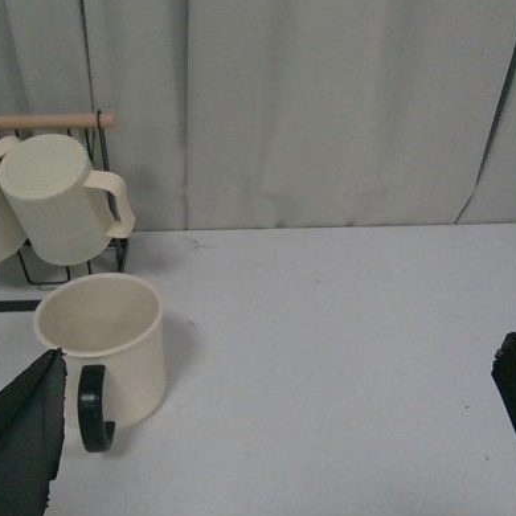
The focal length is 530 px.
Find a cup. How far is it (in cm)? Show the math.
Location: (102, 319)
Endpoints: (83, 278), (138, 421)
Apparent span = √((138 − 83)² + (421 − 278)²) = 153 px
True span ≈ 11.8 cm
Depth = focal length × true span / apparent span = 530 × 11.8 / 153 = 40.9 cm
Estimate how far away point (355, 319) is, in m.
0.505
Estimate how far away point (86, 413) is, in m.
0.334
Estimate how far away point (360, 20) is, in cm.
50.4
